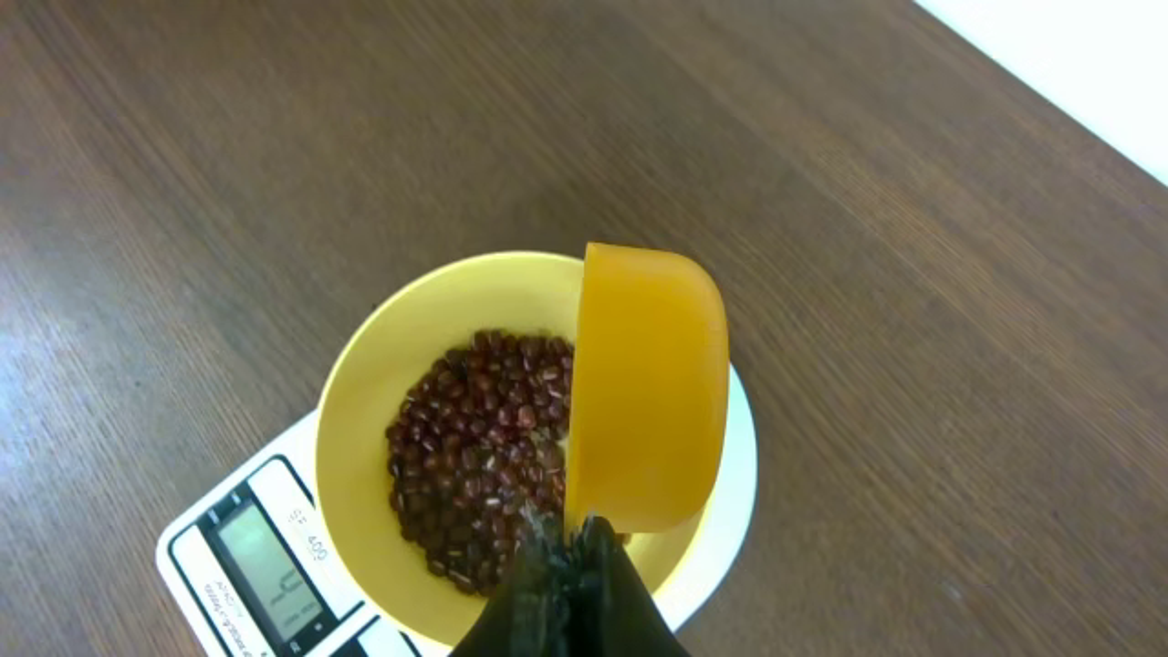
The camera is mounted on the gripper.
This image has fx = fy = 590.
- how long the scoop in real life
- 5.6 cm
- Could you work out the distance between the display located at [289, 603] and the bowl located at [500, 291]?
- 13.9 cm
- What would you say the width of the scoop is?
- 3.0 cm
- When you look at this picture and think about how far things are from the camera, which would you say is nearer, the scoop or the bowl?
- The scoop
